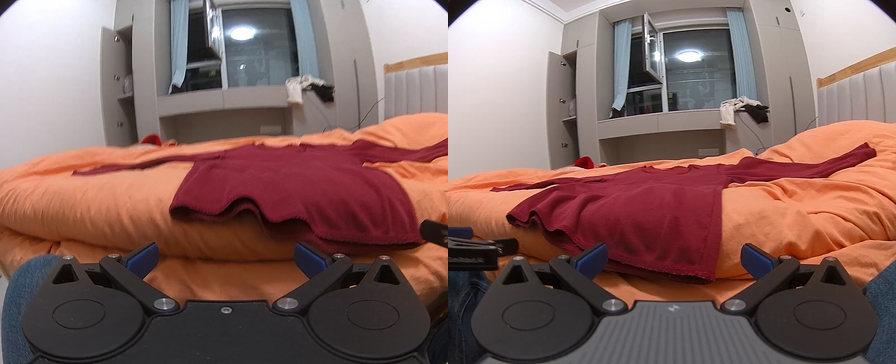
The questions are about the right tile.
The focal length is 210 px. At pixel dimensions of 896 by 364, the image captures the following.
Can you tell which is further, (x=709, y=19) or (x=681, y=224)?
(x=709, y=19)

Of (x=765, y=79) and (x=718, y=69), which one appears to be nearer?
(x=765, y=79)

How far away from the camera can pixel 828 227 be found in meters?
0.23

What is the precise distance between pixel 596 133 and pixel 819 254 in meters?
2.36

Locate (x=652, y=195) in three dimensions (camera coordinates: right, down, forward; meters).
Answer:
(-0.033, -0.001, 0.294)

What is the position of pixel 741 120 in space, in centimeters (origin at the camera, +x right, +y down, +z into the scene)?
(64.7, -74.1, 187.9)

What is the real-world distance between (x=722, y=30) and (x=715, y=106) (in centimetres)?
129.4

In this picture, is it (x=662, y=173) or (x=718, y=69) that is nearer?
(x=662, y=173)

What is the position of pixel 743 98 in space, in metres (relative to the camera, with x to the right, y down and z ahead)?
(0.738, -1.068, 1.998)

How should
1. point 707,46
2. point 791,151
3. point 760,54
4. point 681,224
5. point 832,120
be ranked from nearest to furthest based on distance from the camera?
1. point 681,224
2. point 791,151
3. point 832,120
4. point 760,54
5. point 707,46

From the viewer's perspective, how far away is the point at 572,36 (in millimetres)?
1877

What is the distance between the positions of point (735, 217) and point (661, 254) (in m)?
0.10

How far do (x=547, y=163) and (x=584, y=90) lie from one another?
37.70 inches

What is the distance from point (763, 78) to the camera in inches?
71.46

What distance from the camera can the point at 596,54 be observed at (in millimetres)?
1919

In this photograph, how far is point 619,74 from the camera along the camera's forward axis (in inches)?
90.49

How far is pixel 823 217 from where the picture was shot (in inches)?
9.71

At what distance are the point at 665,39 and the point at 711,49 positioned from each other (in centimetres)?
70.1

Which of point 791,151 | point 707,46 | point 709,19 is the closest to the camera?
point 791,151

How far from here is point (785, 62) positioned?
1.63 meters

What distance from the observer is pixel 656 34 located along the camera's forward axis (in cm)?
227.7

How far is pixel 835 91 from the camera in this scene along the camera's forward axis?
99.2 centimetres

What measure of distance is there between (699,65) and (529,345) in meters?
3.21
